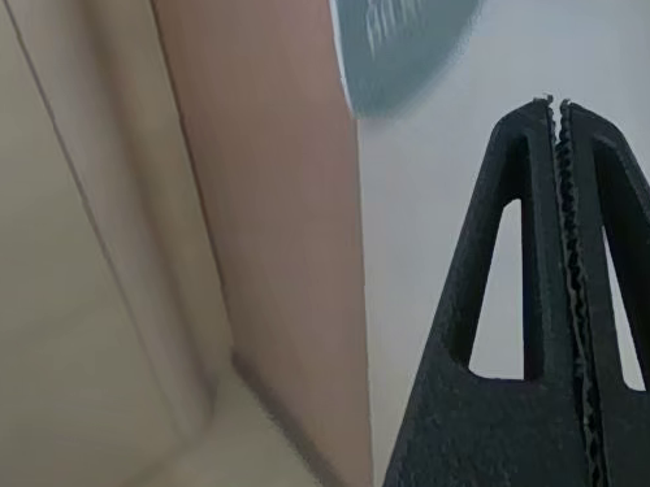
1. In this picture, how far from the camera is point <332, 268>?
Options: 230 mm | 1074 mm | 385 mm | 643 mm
643 mm
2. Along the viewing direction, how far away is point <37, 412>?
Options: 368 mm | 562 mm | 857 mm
857 mm
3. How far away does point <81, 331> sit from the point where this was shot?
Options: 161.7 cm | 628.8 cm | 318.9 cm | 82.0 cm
82.0 cm
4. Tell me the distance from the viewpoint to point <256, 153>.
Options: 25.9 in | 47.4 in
25.9 in
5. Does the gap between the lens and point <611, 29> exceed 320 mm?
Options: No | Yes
No
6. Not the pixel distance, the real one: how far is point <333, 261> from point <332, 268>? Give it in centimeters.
1.3 cm
